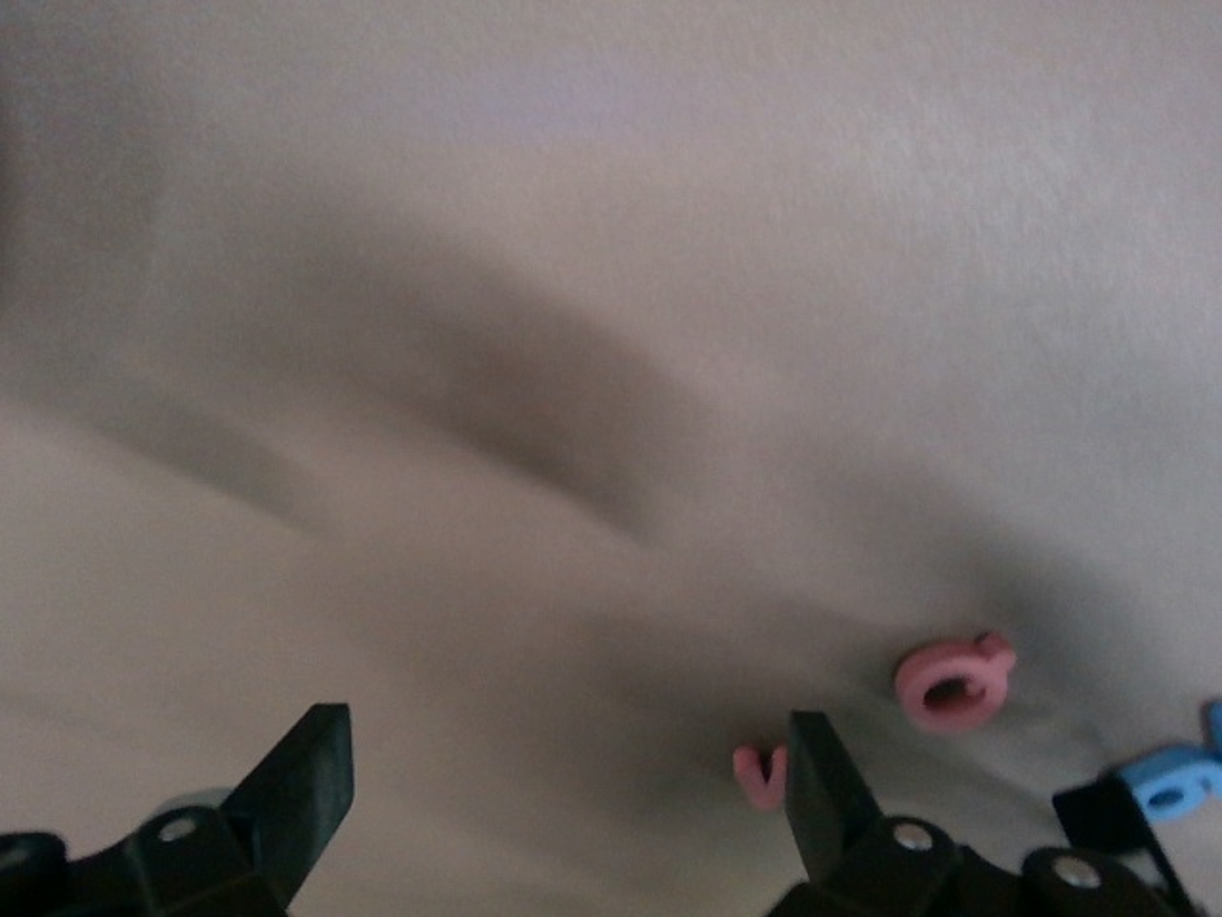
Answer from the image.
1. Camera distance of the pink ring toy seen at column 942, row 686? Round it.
Roughly 24 centimetres
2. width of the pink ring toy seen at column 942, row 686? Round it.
Roughly 3 centimetres
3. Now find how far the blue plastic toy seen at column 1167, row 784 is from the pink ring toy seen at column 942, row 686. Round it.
Roughly 9 centimetres
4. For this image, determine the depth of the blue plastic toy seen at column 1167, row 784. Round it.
Roughly 25 centimetres
